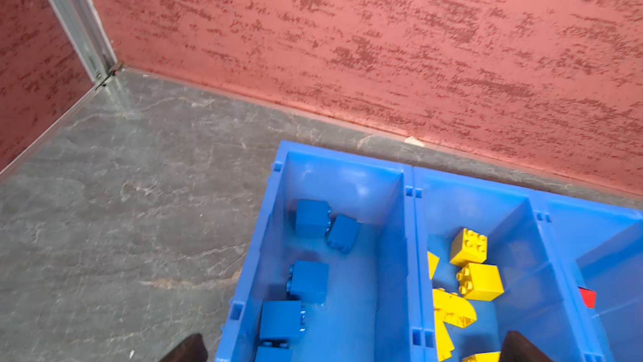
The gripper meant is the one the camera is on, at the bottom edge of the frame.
Prompt: left or right of the gripper, the blue lego at (309, 274)? Answer in a sentence.
Response: With respect to the fingers, the blue lego at (309, 274) is located on the left.

Prompt: my fingertips and the yellow brick at (469, 242): how far apart? Answer in a sentence.
Response: The yellow brick at (469, 242) lies roughly 32.0 cm from the fingertips.

Prompt: The blue lego at (309, 274) — how far ahead of the fingertips along the approach axis? Answer in a sentence.
Response: To be level with the blue lego at (309, 274), the gripper must still advance 19.1 cm.

Prompt: The gripper needs to line up with the smooth-sided blue plastic brick at (345, 228); what side-to-side move does that take? Answer in a sentence.
Response: The left/right gap between the gripper fingers and the smooth-sided blue plastic brick at (345, 228) measures 0.5 cm to the left.

Prompt: How far must the jaws travel forward to reach the level of the smooth-sided blue plastic brick at (345, 228)? Answer in a sentence.
Response: To be level with the smooth-sided blue plastic brick at (345, 228), the gripper must still advance 25.9 cm.

